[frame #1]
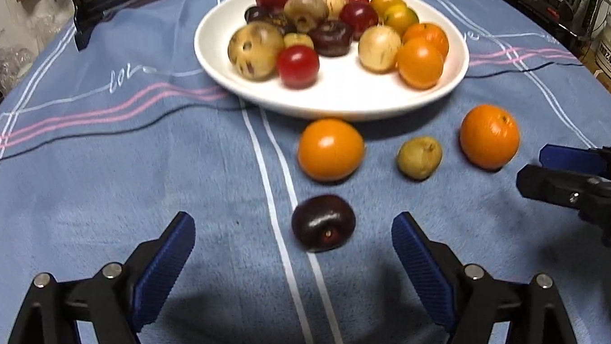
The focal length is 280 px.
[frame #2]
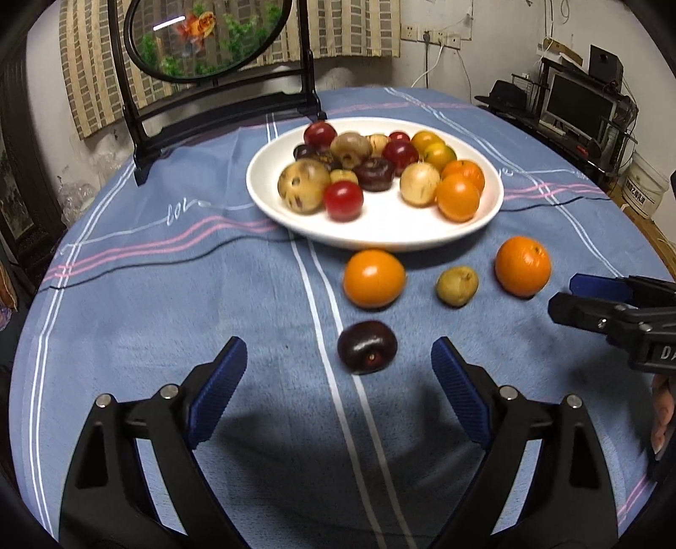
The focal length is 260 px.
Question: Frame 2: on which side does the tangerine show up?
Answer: right

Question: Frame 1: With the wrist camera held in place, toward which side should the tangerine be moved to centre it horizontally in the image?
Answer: left

